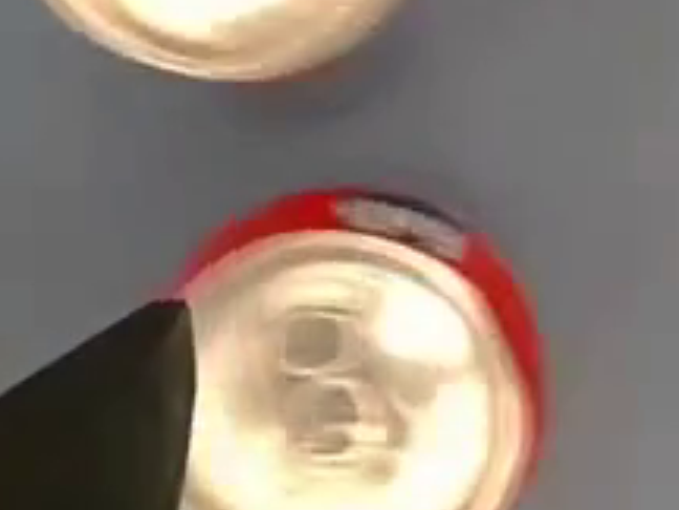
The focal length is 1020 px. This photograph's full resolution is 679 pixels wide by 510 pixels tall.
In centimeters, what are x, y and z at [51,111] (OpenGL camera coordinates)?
(-7.6, 3.9, -28.2)

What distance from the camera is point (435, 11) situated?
0.269m

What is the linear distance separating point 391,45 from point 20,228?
11.2 centimetres

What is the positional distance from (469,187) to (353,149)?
3.3 centimetres

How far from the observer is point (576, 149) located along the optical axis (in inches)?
10.68

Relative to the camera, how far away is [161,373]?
93mm

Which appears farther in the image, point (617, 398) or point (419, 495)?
point (617, 398)

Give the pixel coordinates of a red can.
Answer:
(347, 388)

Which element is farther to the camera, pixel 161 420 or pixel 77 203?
pixel 77 203

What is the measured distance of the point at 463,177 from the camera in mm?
275

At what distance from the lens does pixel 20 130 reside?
0.284 metres

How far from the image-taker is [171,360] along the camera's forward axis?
0.316ft

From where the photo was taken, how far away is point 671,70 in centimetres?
26.6

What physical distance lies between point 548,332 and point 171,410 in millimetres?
194

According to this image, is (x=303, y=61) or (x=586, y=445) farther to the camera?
(x=586, y=445)

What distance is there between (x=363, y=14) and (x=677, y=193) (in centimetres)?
16.4

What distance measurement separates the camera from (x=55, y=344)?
0.290 m

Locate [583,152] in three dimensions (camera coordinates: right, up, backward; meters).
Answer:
(0.067, 0.028, -0.271)
